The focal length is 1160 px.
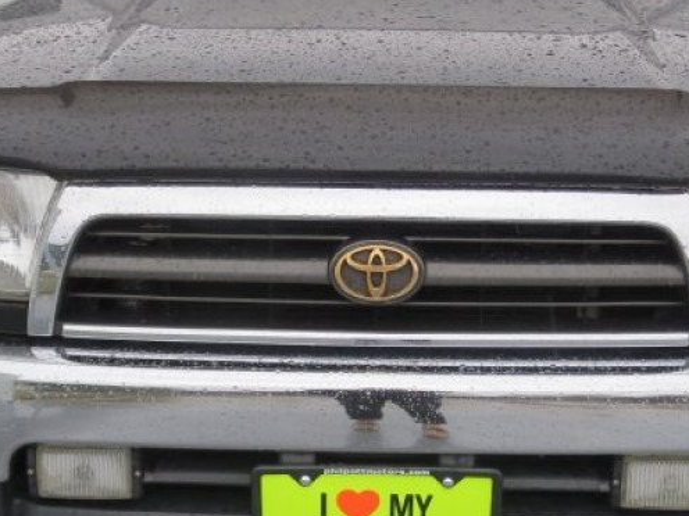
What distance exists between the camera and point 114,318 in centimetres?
163

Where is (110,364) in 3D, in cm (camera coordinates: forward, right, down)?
(159, -32, 14)

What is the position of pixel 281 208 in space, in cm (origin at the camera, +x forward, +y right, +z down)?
(155, -8, -7)

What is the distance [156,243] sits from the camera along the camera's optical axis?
1.61 metres

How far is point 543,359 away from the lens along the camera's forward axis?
159 cm

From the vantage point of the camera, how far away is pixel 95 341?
64.0 inches

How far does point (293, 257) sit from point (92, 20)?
0.73 meters

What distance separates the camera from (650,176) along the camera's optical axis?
1.55 m

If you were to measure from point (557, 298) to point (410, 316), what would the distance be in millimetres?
206

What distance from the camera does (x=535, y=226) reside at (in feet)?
5.14

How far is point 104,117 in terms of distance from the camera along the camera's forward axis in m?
1.60

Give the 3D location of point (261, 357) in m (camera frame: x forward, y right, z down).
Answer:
(1.60, -0.11, 0.14)

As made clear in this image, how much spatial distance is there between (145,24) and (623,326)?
957 millimetres

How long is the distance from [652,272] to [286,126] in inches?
21.1

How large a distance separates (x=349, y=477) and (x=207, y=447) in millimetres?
194

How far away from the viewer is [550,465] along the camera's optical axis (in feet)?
5.33

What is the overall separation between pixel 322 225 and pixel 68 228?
0.34 metres

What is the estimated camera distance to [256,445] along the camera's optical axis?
61.4 inches
